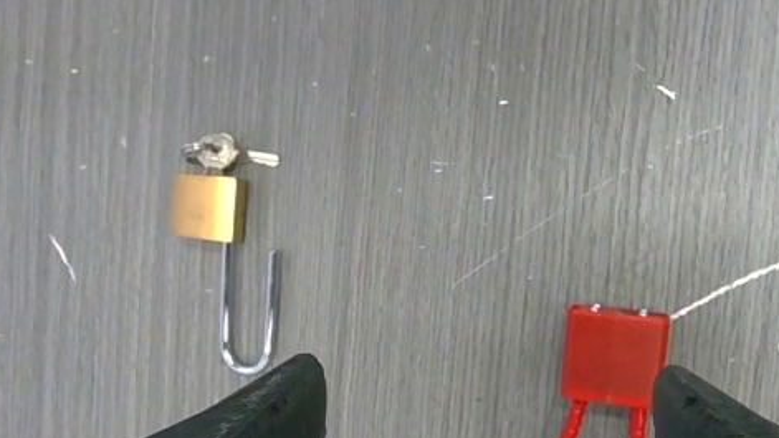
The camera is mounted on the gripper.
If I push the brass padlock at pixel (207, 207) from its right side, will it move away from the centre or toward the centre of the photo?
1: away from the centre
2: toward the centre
1
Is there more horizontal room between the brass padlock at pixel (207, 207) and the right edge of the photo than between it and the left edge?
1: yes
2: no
1
